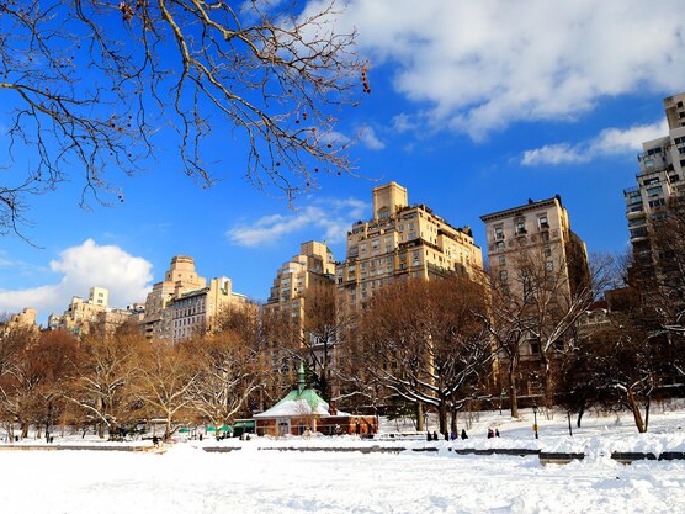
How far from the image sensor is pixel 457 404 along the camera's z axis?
143 ft

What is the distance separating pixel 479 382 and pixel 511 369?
252 inches

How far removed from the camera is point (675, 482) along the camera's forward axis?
482 inches

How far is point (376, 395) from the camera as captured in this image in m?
57.9

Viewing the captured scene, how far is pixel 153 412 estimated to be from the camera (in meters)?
53.5

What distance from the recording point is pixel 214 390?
51968mm

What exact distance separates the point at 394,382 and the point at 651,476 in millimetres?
36506

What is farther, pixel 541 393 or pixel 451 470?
pixel 541 393

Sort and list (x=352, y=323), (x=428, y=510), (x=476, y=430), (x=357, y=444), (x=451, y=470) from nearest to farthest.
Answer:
(x=428, y=510) < (x=451, y=470) < (x=357, y=444) < (x=476, y=430) < (x=352, y=323)

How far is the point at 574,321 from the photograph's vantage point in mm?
53961

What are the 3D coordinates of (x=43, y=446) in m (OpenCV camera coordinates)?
(-21.30, 13.54, 41.30)

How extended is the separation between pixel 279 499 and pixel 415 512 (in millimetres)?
3396

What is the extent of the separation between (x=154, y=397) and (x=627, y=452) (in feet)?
137

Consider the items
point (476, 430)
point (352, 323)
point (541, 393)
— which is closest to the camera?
point (476, 430)

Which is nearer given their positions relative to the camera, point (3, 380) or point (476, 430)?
point (476, 430)

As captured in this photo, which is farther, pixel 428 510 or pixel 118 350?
pixel 118 350

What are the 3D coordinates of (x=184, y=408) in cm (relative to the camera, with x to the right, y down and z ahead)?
(-1425, 1365, 5236)

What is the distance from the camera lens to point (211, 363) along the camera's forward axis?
190 feet

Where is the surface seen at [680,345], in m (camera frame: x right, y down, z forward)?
(22.79, 5.99, 39.77)

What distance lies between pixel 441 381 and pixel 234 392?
28985 mm

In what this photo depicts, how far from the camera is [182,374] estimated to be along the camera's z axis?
49836 millimetres

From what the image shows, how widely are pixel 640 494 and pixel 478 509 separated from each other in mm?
3062

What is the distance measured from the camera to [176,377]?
161 feet
